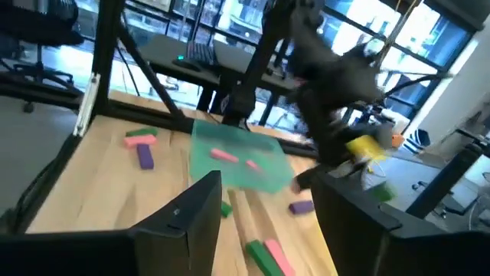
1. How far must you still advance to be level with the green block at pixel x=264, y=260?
The green block at pixel x=264, y=260 is 22.4 cm ahead.
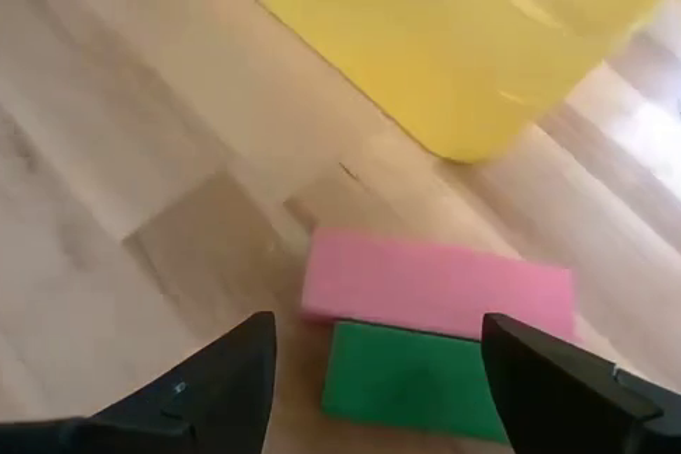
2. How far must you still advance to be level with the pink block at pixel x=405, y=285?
The pink block at pixel x=405, y=285 is 1.3 cm ahead.
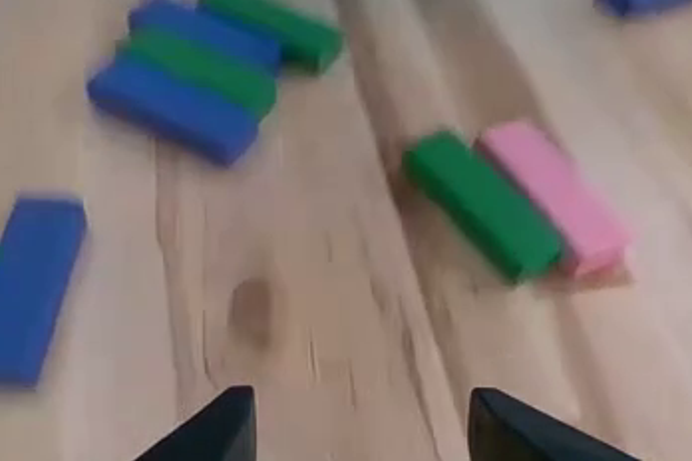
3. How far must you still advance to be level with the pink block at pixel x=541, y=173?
The pink block at pixel x=541, y=173 is 17.3 cm ahead.
